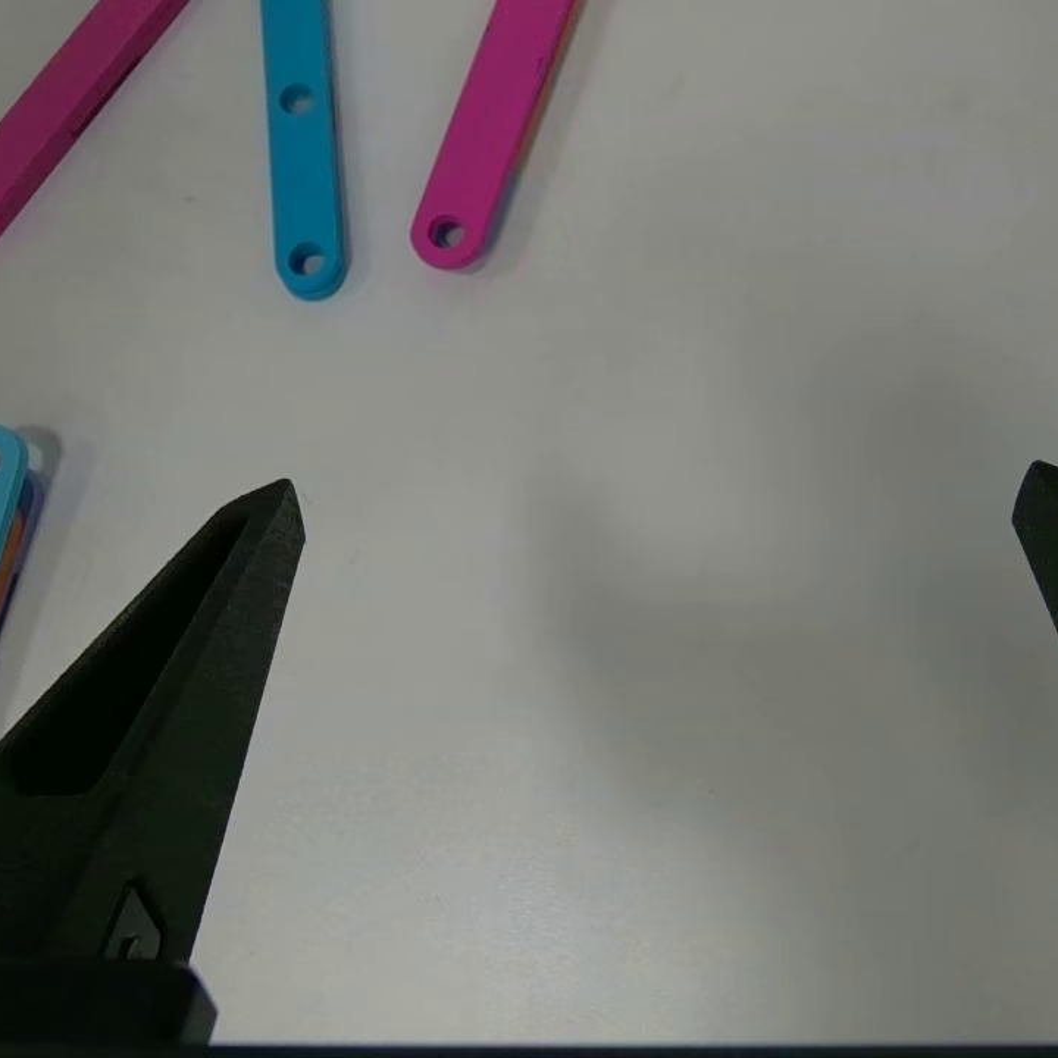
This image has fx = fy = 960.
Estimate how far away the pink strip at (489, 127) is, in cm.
26.1
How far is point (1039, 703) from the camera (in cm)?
21.9
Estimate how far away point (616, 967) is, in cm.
21.6
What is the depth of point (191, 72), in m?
0.28
